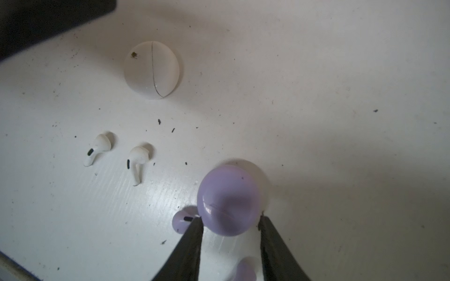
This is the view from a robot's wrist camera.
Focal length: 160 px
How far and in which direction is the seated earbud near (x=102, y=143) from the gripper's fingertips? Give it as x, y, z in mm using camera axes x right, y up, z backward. (-114, 44, -47)
